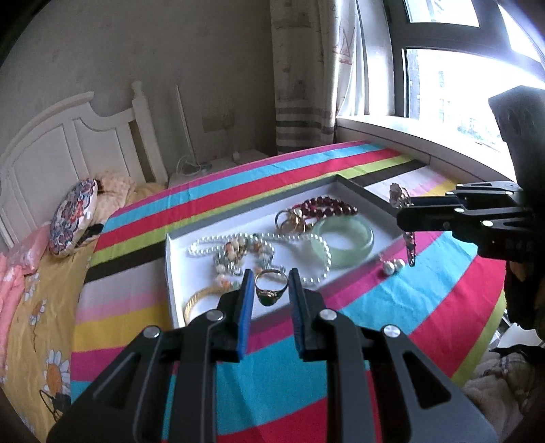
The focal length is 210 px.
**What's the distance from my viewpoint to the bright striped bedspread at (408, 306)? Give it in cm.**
16.7

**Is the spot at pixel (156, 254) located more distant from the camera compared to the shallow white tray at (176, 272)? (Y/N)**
Y

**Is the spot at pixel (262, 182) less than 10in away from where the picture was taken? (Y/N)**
N

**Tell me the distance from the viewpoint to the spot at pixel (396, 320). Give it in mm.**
159

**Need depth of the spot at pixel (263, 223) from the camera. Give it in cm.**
30.7

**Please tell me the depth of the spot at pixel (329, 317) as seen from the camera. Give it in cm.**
7.6

